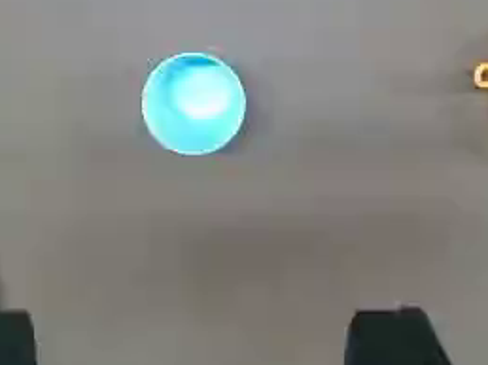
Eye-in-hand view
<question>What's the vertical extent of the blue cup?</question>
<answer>0.059 m</answer>
